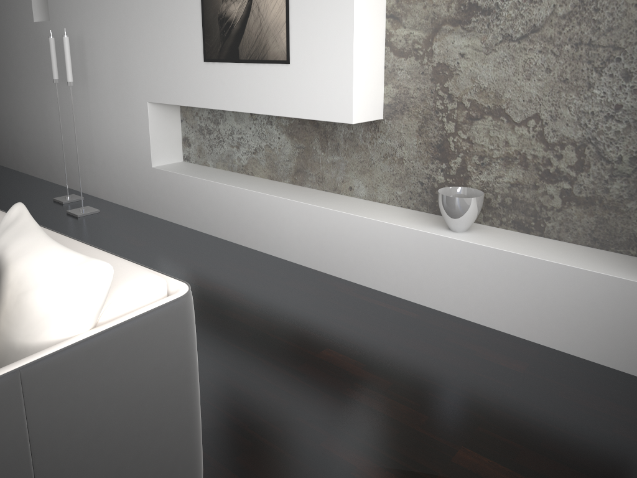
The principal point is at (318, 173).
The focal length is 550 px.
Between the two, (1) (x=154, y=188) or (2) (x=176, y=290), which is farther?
(1) (x=154, y=188)

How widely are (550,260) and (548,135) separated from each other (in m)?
0.57

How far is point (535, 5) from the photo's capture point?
7.94 feet

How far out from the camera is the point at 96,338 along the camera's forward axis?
117 centimetres

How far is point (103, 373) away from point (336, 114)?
194 centimetres

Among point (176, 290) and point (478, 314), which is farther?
point (478, 314)

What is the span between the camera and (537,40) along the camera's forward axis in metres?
2.44

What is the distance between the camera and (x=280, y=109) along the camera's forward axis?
3137 millimetres

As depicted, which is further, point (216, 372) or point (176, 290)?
point (216, 372)

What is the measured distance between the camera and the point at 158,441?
1336 millimetres

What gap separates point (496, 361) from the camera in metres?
2.25

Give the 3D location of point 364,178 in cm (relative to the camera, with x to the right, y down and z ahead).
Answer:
(27, 3, 319)

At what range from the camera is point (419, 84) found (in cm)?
285

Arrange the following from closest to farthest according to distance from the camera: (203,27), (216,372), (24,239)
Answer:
(24,239)
(216,372)
(203,27)

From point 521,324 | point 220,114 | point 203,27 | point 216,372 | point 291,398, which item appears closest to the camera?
point 291,398

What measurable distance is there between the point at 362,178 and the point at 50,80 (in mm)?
3288

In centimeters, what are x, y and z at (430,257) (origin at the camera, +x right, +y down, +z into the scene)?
(55, 41, 266)

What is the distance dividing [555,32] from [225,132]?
7.57ft

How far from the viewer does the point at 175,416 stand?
53.9 inches

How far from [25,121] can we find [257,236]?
10.8ft

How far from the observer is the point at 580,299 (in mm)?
2234

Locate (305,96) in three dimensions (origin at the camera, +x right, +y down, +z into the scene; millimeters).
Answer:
(-73, -422, 3003)

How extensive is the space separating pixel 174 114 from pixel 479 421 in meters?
3.11
